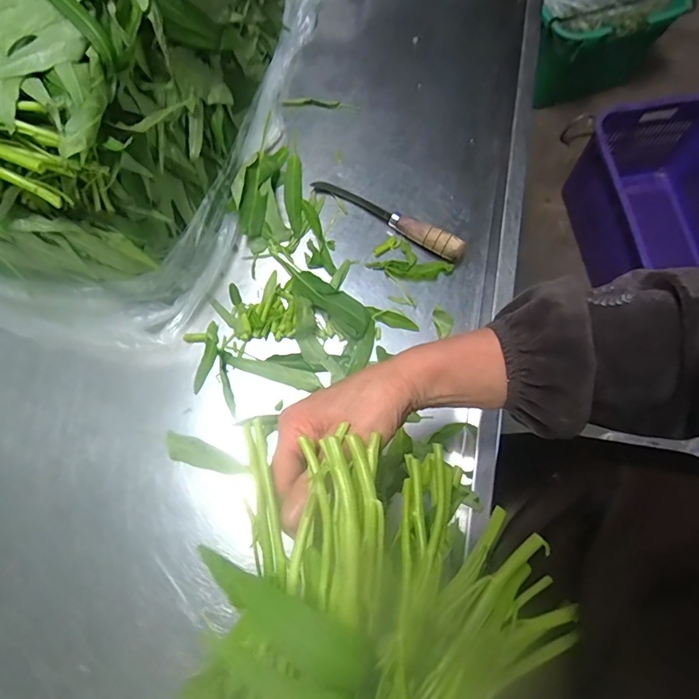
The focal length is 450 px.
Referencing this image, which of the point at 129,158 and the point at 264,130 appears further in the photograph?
the point at 264,130

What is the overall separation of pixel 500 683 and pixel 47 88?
1.636 feet

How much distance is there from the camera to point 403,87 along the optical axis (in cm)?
64.2

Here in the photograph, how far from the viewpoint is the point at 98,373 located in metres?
0.53

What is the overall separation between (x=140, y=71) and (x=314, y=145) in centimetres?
24.0

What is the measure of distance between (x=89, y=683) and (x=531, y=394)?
0.49 meters

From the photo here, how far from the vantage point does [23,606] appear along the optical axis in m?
0.47

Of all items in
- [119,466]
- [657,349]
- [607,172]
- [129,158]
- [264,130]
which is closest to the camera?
[657,349]

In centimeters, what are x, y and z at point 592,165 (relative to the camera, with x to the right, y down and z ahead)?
(69.5, -52.6, 129.8)

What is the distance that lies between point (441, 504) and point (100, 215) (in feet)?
1.25

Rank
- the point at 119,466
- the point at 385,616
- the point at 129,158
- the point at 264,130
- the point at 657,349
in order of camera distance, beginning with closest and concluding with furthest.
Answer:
the point at 385,616, the point at 657,349, the point at 129,158, the point at 119,466, the point at 264,130

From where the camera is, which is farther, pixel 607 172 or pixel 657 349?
pixel 607 172

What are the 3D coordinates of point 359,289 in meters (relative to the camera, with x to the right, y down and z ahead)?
(0.012, -0.072, 0.545)

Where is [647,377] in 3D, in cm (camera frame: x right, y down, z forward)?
(18.7, 1.8, 28.5)

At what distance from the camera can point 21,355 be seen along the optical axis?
21.32 inches

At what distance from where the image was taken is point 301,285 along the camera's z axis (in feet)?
1.73

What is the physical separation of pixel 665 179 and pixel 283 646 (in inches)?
71.84

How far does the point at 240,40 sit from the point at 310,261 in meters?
0.28

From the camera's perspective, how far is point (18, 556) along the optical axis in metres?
0.48

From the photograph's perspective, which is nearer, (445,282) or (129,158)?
(129,158)

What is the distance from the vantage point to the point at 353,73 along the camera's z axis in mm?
640

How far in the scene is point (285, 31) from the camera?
635mm

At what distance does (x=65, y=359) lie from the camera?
534mm
